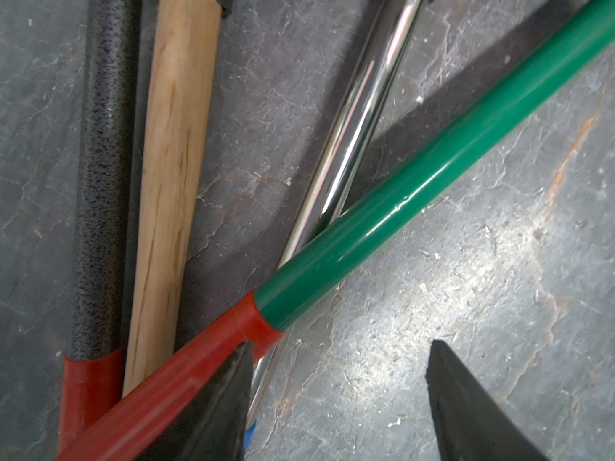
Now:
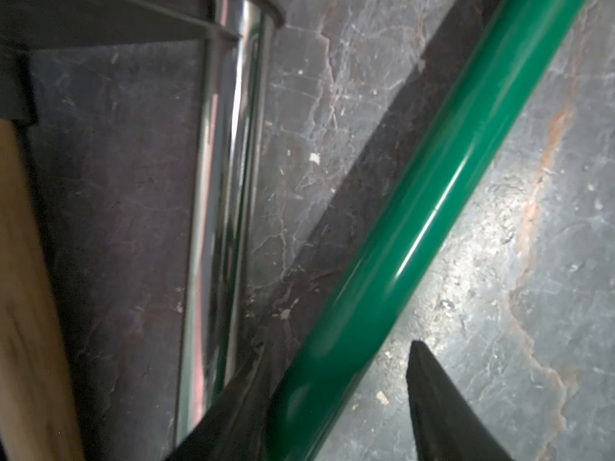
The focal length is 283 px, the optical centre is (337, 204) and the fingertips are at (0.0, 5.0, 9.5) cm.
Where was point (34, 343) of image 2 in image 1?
[190, 167]
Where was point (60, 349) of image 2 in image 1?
[197, 183]
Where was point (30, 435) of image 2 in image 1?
[169, 233]
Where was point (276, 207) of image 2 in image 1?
[383, 126]
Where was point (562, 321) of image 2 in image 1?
[565, 260]
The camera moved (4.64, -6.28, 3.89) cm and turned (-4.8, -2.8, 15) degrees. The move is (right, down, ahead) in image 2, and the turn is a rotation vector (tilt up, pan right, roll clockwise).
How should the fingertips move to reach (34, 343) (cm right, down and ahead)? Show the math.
In image 1: (190, 167)
Lens distortion: small
Without the rotation = (190, 167) rotated by (4.8, 2.8, -15) degrees = (198, 181)
Disparity in x = 198 - 34 = 164 px
Pixels from centre = 198 - 337 = -139 px
Depth = (focal length * move right - pixels from centre * move ahead) / disparity = (283 * 4.64 - (-139) * 3.89) / 164 = (1313.12 - (-540.71)) / 164 = 1853.83 / 164 = 11.3 cm
Right of the camera ≈ -12.2 cm
Down from the camera ≈ 5.2 cm
Offset = (right, down, depth) - fingertips = (-12.2, 5.2, 11.3) - (0.0, 5.0, 9.5) = (-12.2, 0.2, 1.8) cm
Between the fingers? no
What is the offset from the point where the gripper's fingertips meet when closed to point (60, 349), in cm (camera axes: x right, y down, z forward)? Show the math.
In image 1: (197, 183)
Lens distortion: small
Without the rotation = (197, 183) rotated by (4.8, 2.8, -15) degrees = (209, 195)
Disparity in y = 195 - 349 = -154 px
Pixels from centre = 195 - 204 = -9 px
Depth = (focal length * move down - pixels from centre * move ahead) / disparity = (283 * (-6.28) - (-9) * 3.89) / (-154) = (-1777.24 - (-35.01)) / (-154) = -1742.23 / (-154) = 11.3 cm
Right of the camera ≈ -11.1 cm
Down from the camera ≈ 5.5 cm
Offset = (right, down, depth) - fingertips = (-11.1, 5.5, 11.3) - (0.0, 5.0, 9.5) = (-11.1, 0.5, 1.8) cm
Between the fingers? no
